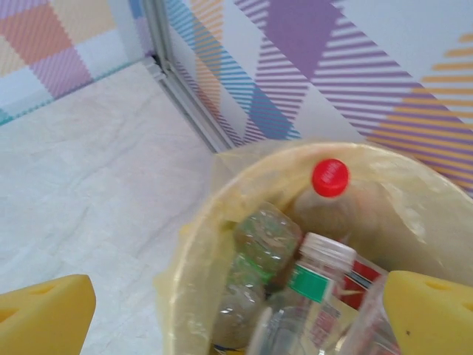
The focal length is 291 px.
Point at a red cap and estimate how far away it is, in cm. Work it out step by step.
Location: (330, 178)
Edges: (330, 158), (330, 197)
Apparent size = 197 - 158 = 39 px
True size ≈ 3.2 cm
Distance from the camera = focal length · true size / apparent size = 291 · 3.2 / 39 = 23.9 cm
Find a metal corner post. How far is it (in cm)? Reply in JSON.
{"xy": [156, 29], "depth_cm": 59.3}
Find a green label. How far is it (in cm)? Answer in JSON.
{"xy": [308, 283], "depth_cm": 21.6}
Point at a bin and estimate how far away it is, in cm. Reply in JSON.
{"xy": [194, 255], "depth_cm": 20.6}
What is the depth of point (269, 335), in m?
0.220
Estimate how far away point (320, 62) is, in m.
0.297
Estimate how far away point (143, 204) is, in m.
0.517
